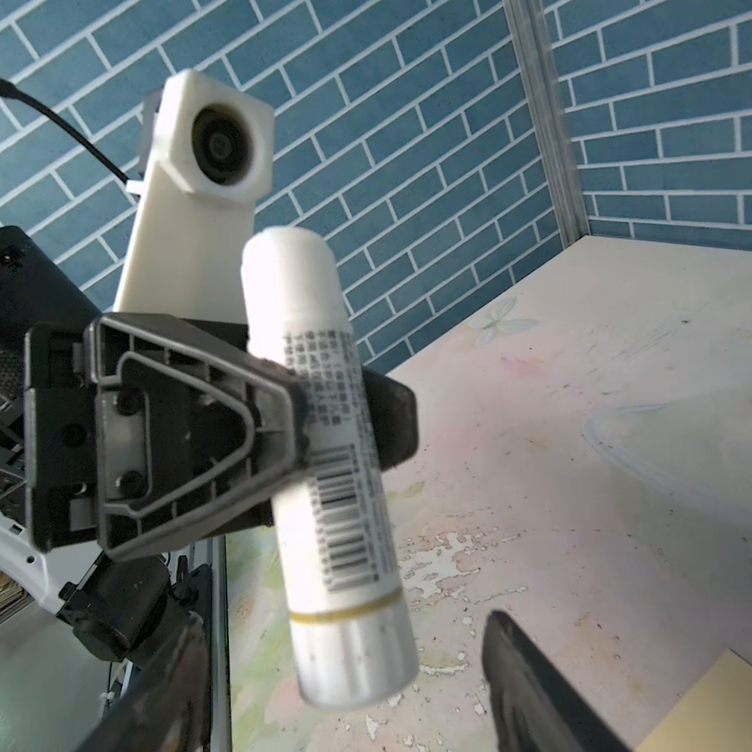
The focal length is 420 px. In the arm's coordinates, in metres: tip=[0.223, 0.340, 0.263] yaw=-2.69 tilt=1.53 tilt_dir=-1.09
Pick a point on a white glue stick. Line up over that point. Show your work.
White glue stick: at (345, 553)
Spot straight below the gripper: (334, 636)
Gap right in the picture: about 0.015 m
Gap up in the picture: about -0.002 m
Picture right, in the arm's axes = (cos(yaw), sin(yaw)) = (cos(-2.69), sin(-2.69)) = (-0.900, -0.436)
Picture up, in the arm's axes = (-sin(yaw), cos(yaw)) = (0.436, -0.900)
Move = gap right * picture right + gap up * picture up = 0.015 * (-0.900, -0.436) + (-0.002) * (0.436, -0.900) = (-0.014, -0.005) m
Goal = tip + move = (0.223, 0.340) + (-0.014, -0.005) = (0.209, 0.335) m
Length of the move = sqrt((-0.014)^2 + (-0.005)^2) = 0.015 m
Lined up before the move (within 0.02 m)? 0.015 < 0.02, so yes
